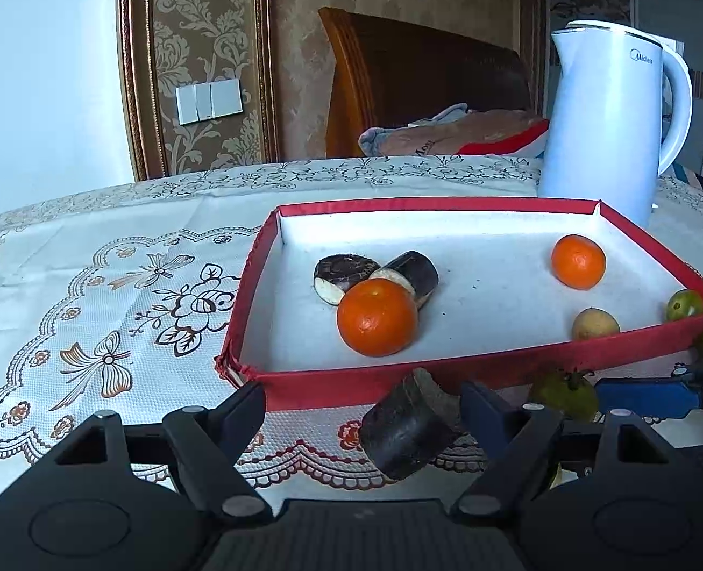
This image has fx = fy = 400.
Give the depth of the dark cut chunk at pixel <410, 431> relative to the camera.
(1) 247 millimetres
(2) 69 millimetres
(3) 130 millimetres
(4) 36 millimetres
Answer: (3) 130 millimetres
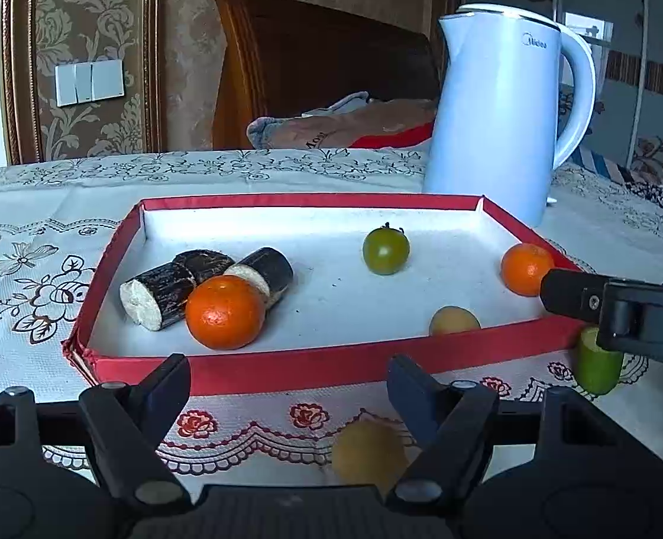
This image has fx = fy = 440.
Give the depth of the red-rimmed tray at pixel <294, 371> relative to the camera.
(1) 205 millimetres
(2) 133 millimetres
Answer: (1) 205 millimetres
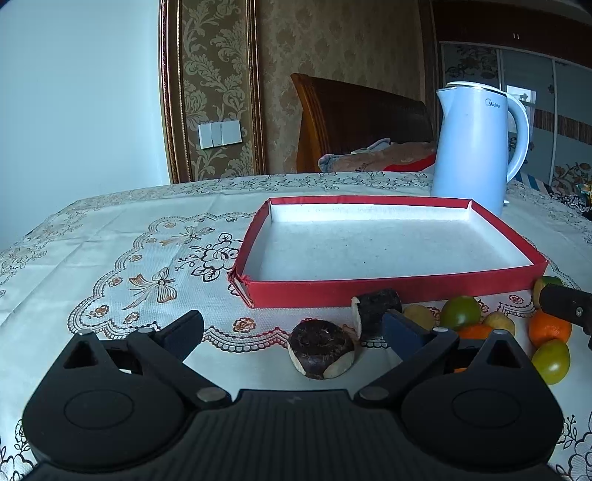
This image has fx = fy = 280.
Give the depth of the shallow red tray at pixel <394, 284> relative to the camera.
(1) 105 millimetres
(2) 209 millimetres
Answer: (2) 209 millimetres
